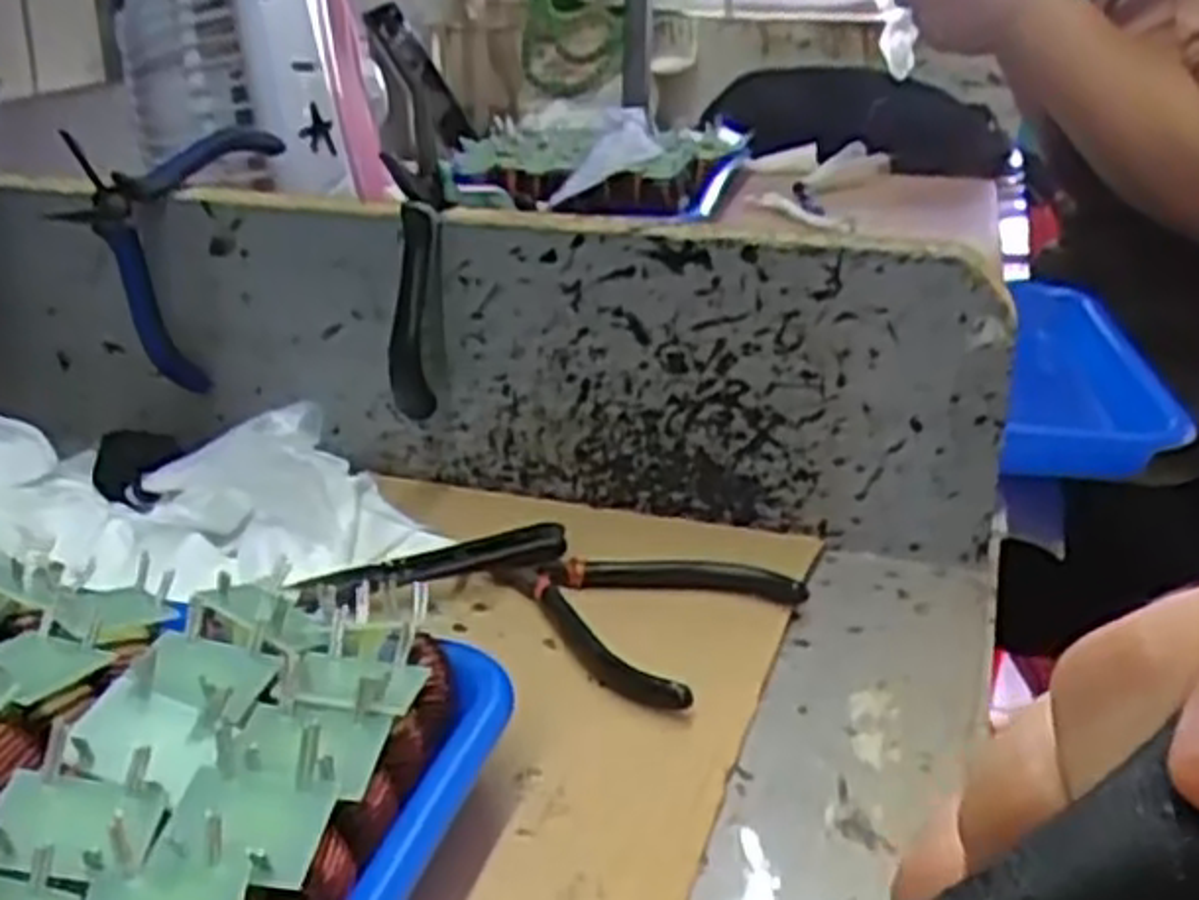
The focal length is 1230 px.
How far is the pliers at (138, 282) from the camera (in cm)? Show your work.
Opposite edges: (205, 136), (205, 393)
Real size across the line of sight ≈ 11.2 cm
Size in pixels = 393 - 136 = 257 px
Depth = focal length · real size / size in pixels = 1230 · 11.2 / 257 = 53.6 cm
